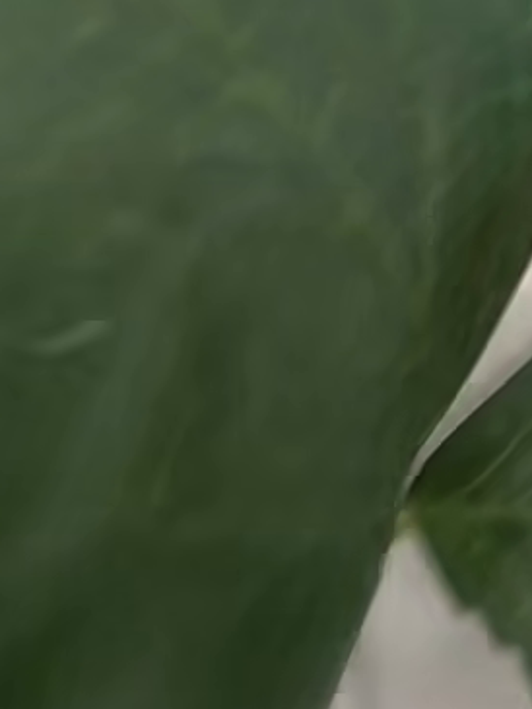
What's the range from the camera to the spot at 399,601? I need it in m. ~0.141 meters
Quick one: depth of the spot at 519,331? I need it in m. ~0.128 meters
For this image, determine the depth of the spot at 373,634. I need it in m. ~0.142 meters
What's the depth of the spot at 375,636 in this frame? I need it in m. ~0.143 meters
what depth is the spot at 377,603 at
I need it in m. ~0.141 meters
